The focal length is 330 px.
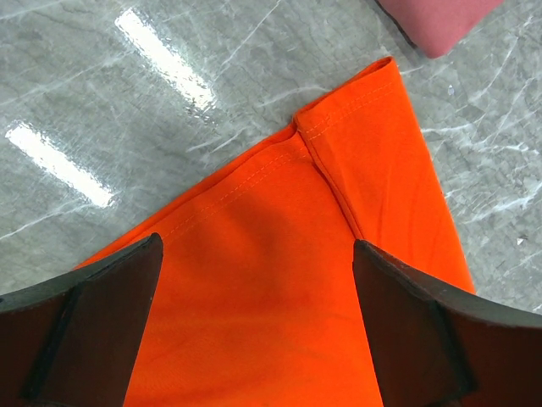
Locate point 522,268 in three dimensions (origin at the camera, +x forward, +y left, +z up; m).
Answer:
(0.337, -0.261, -0.064)

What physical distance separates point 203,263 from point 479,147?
0.250 metres

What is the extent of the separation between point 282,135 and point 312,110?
26 millimetres

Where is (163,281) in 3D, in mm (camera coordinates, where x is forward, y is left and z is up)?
(229, 74, -53)

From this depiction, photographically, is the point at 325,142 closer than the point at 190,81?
No

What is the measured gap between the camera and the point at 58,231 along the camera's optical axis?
0.667ft

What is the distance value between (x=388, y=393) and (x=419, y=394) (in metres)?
0.025

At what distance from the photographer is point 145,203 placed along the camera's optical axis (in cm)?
21.4

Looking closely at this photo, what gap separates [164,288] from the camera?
23.1 centimetres

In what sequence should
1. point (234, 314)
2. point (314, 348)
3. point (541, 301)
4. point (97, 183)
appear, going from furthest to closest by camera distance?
point (541, 301)
point (314, 348)
point (234, 314)
point (97, 183)

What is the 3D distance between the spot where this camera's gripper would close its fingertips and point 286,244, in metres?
0.101

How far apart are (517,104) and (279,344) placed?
28.9cm

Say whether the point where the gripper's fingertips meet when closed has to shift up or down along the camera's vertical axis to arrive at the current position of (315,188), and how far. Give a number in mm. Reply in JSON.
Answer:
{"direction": "up", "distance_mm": 30}

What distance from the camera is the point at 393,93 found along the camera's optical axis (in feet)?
0.768

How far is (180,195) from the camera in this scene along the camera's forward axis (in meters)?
0.220

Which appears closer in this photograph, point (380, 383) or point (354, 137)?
point (380, 383)

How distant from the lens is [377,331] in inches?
4.52

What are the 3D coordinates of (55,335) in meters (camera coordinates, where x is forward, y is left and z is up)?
(0.077, 0.050, -0.030)

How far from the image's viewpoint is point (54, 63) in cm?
18.2

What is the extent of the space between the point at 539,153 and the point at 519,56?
93mm

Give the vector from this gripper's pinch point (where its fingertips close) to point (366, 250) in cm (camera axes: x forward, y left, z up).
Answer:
(-2.0, -4.4, 0.0)

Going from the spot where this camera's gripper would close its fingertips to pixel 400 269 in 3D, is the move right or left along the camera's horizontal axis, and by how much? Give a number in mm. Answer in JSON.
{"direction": "right", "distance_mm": 48}

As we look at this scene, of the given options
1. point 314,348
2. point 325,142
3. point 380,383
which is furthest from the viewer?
point 314,348

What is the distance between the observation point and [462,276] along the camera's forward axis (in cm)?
30.5

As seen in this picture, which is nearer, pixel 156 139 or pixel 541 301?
pixel 156 139

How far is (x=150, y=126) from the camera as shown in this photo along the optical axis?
204mm

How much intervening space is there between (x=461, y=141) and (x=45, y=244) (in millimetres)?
319
